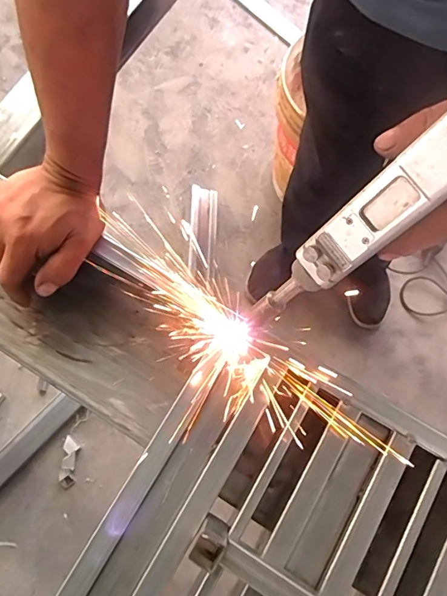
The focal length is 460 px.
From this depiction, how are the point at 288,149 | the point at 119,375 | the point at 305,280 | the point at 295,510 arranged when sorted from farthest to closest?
the point at 288,149, the point at 119,375, the point at 295,510, the point at 305,280

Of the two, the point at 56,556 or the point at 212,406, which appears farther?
the point at 56,556

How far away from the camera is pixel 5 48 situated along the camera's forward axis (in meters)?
1.481

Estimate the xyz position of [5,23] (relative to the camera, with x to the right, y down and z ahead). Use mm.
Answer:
(-714, -899, 1496)

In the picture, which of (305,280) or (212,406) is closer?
(305,280)

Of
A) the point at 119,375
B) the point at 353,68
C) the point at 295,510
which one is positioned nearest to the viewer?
the point at 295,510

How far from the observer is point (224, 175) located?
1.308m

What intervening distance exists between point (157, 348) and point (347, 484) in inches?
8.31

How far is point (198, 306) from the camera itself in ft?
1.304

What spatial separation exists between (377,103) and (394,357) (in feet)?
2.447

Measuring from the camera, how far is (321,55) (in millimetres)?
584

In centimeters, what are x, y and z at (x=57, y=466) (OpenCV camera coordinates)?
(-39.7, 40.3, 109.0)

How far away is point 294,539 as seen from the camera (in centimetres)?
35.9

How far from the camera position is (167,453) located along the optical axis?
37.7 cm

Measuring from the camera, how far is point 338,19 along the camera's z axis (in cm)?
54.9

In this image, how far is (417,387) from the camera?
3.684 ft

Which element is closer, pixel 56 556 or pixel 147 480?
pixel 147 480

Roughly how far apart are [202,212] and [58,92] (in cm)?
86.6

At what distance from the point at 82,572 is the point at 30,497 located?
2.833 ft

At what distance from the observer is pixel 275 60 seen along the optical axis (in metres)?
1.428

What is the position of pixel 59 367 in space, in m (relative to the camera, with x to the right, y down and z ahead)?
(-0.161, 0.069, 0.448)

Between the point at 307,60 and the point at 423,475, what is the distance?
52.5 cm

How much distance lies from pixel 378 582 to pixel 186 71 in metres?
1.429
